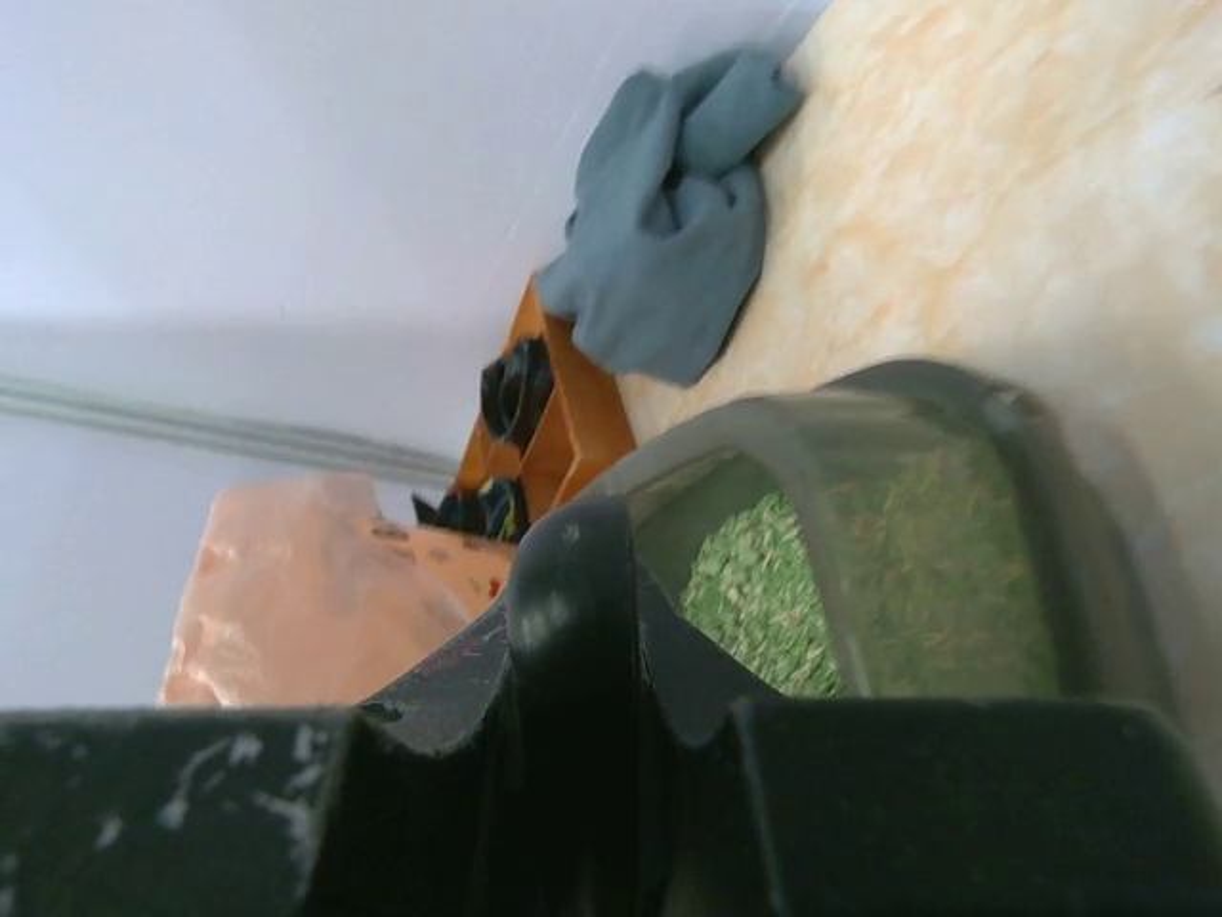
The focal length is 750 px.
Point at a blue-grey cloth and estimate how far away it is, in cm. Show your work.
Location: (655, 272)
Endpoints: (613, 372), (728, 52)
Apparent size = √((728 − 613)² + (372 − 52)²) = 340 px
Actual size ≈ 20.0 cm
Distance from the camera = focal length × actual size ÷ apparent size = 750 × 20.0 ÷ 340 = 44.1 cm
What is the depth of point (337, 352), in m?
0.795
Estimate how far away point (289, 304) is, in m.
0.721
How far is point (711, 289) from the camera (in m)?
0.411
